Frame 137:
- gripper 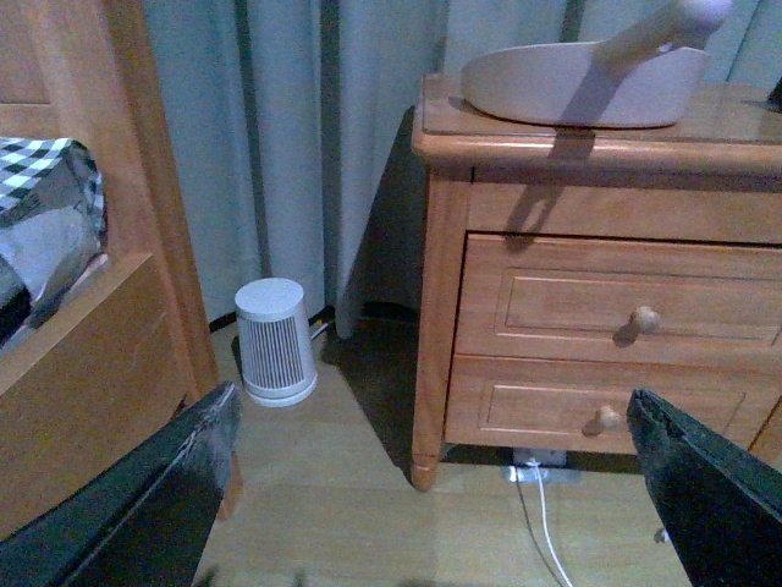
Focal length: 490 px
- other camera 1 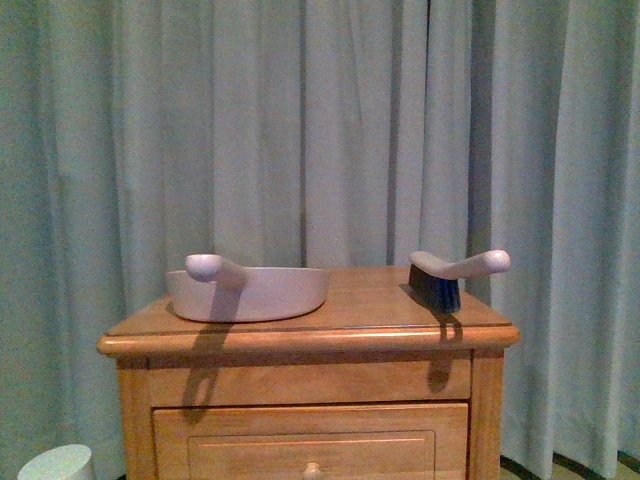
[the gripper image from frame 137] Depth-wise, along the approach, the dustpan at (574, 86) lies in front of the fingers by 0.34 m.
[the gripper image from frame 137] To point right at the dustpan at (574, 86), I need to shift 0.14 m to the right and 0.02 m up.
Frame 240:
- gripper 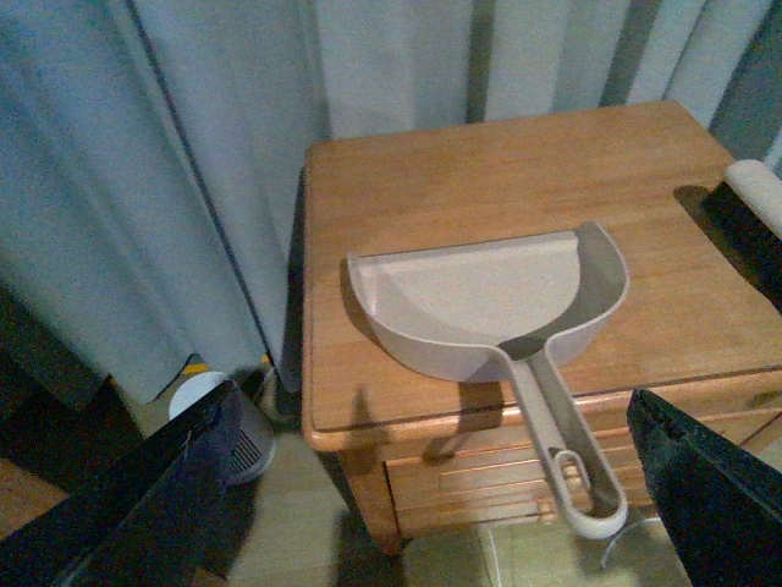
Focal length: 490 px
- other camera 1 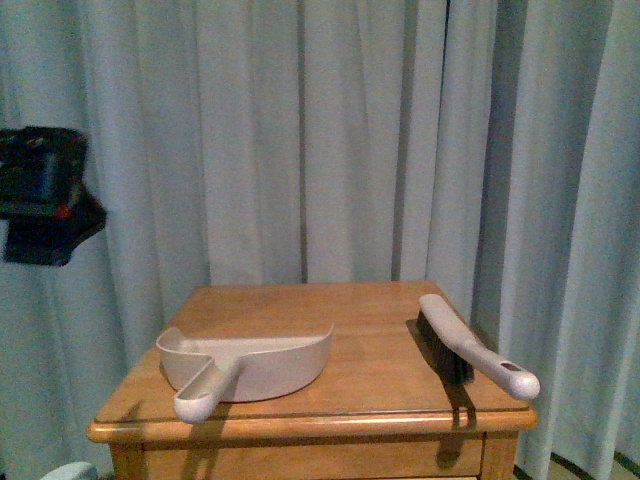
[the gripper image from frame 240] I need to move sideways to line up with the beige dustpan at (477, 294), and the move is 0.07 m to the right.
